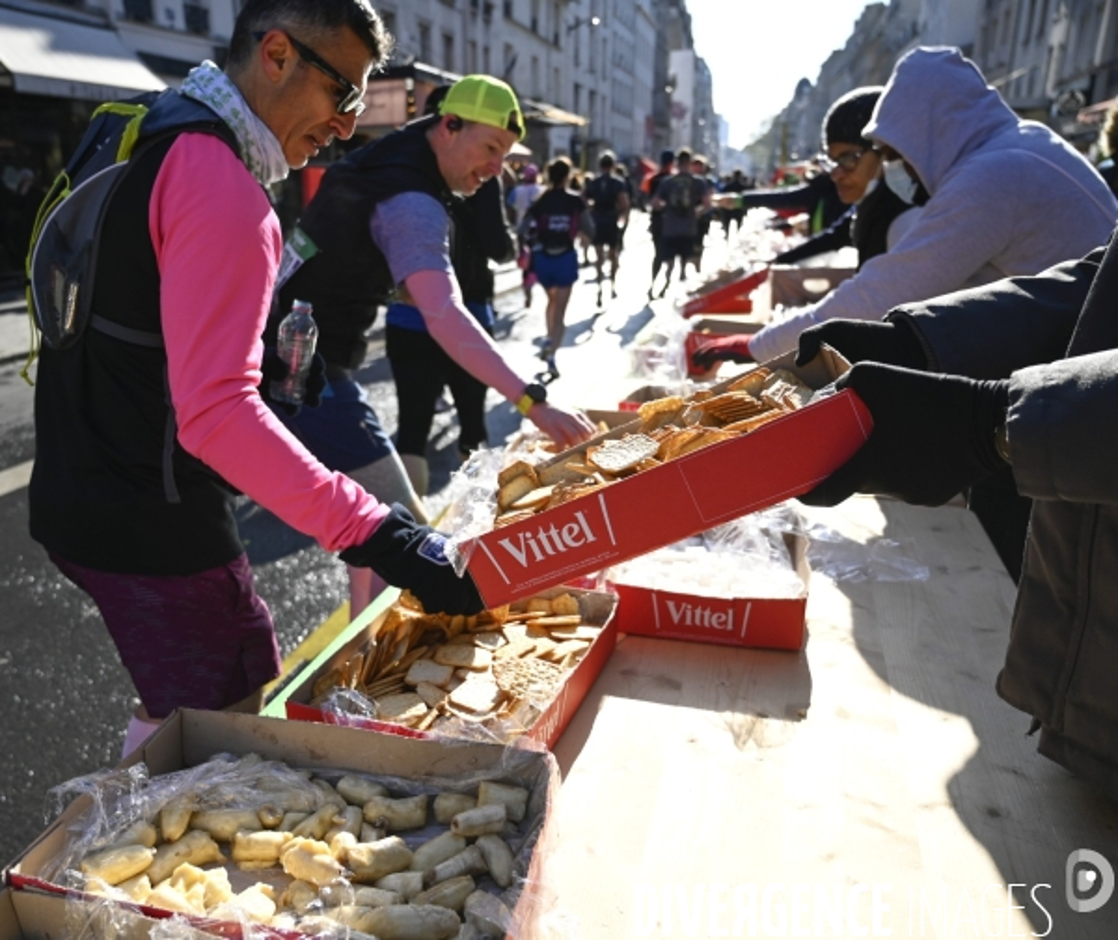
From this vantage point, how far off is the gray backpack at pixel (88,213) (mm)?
approximately 1690 mm
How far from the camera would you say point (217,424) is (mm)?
approximately 1632 mm
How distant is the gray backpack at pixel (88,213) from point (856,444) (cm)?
approximately 98.1 cm
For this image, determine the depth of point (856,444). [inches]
approximately 63.3 in
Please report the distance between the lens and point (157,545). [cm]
approximately 183.1 cm
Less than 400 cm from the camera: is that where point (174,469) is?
yes
